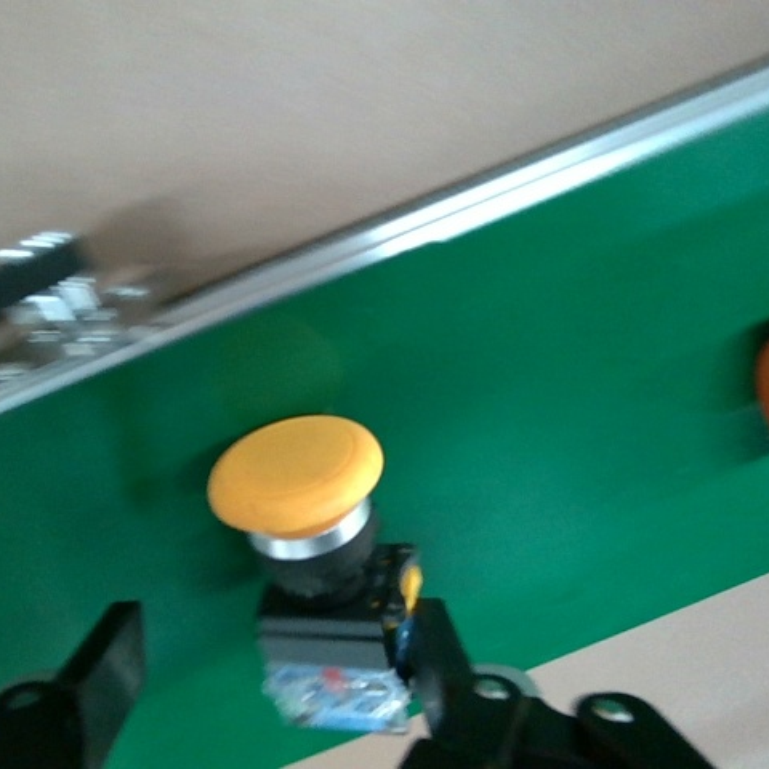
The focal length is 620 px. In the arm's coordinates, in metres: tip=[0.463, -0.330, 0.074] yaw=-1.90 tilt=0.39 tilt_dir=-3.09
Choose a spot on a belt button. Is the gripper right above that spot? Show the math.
Belt button: at (295, 479)
Where the gripper would land: (280, 626)
Offset right in the picture ≈ 0.005 m
Offset up in the picture ≈ 0.049 m
Picture right, in the arm's axes = (cos(yaw), sin(yaw)) = (cos(-1.90), sin(-1.90)) = (-0.323, -0.946)
Picture up, in the arm's axes = (-sin(yaw), cos(yaw)) = (0.946, -0.323)
Move = offset right × picture right + offset up × picture up = 0.005 × (-0.323, -0.946) + 0.049 × (0.946, -0.323) = (0.045, -0.021) m
New position = tip + move = (0.463, -0.330) + (0.045, -0.021) = (0.508, -0.351) m
Length of the move = √(0.045² + (-0.021)²) = 0.050 m
Lined up (within 0.02 m)? 0.050 ≥ 0.02, so no
